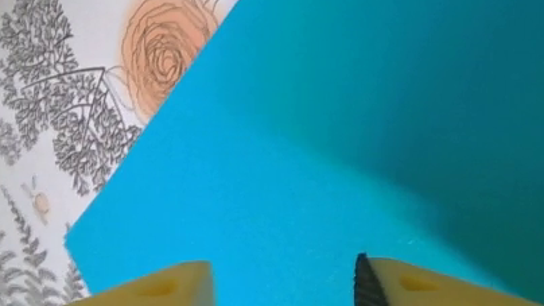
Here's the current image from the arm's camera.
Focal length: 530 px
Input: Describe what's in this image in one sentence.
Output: A plain blue-turquoise sheet or surface fills most of the view, with a white floral-patterned surface at the upper left and blurry yellow and dark gripper parts along the bottom edge.
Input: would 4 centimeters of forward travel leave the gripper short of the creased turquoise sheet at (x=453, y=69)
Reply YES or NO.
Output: NO
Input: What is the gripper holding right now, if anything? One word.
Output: Nothing
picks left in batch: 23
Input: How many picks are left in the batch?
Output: 23 picks
